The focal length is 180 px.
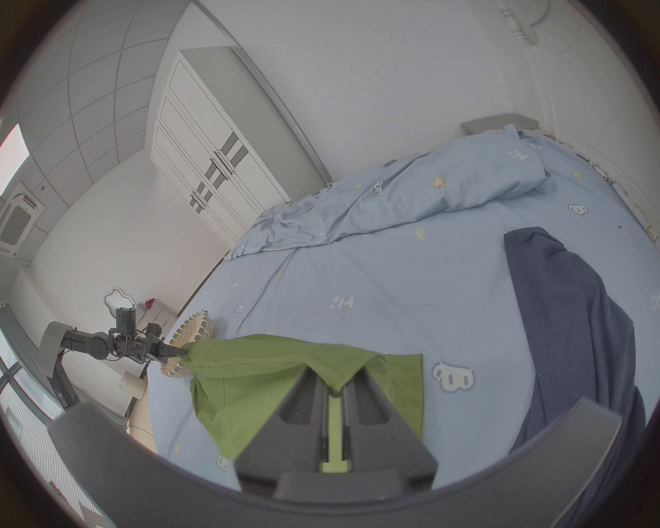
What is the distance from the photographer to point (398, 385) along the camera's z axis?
181 mm

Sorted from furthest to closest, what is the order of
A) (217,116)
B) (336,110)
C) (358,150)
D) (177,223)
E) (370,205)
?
(177,223), (358,150), (336,110), (217,116), (370,205)

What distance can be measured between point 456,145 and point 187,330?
1.174 metres

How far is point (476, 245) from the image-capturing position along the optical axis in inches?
10.36

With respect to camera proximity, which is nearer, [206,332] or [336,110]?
[206,332]

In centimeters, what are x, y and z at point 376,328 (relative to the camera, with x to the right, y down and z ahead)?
(7.6, 10.3, 27.2)

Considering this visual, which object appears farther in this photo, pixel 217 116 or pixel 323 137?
pixel 323 137

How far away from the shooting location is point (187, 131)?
1018 millimetres

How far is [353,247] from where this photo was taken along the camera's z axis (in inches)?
18.31

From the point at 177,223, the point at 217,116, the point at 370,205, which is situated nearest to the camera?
the point at 370,205

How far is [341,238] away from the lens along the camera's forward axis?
0.527 metres

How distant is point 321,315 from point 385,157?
4.399 feet

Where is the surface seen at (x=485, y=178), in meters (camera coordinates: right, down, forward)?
(0.346, -0.191, 0.291)

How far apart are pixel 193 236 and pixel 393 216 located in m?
3.583

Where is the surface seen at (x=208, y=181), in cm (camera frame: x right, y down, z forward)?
(-116.3, -79.5, 141.3)

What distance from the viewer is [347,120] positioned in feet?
3.607

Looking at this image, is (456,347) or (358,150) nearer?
(456,347)

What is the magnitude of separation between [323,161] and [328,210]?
111.2 centimetres

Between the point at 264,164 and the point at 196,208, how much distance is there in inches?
56.86

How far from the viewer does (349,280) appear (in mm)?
386

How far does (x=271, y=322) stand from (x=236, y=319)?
191mm

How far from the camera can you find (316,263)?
1.654 ft

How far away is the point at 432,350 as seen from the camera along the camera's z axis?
0.663 feet
